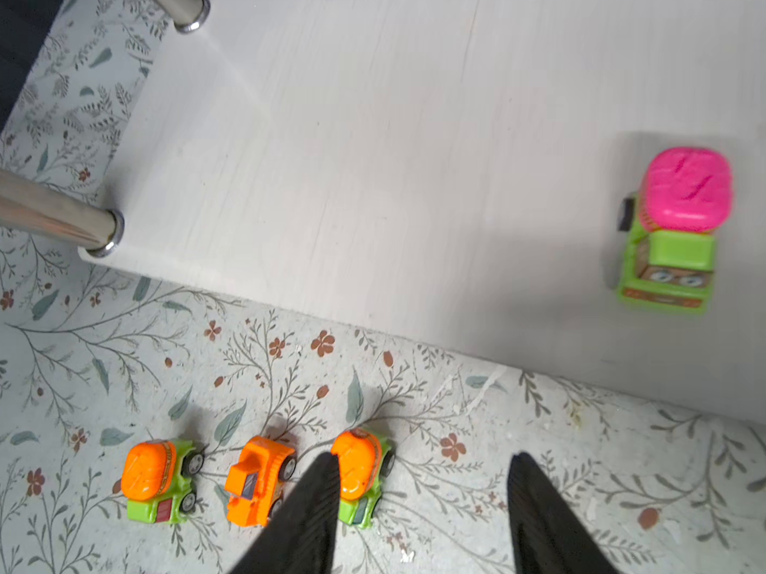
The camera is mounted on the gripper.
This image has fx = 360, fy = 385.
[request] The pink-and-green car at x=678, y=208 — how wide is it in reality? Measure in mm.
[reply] That'd be about 36 millimetres.
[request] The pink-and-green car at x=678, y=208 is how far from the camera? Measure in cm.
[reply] I'd say 12.1 centimetres.
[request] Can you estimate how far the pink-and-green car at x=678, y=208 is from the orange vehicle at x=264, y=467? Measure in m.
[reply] Best guess: 0.240 metres.
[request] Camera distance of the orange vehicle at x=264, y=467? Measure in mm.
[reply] 215 millimetres from the camera.
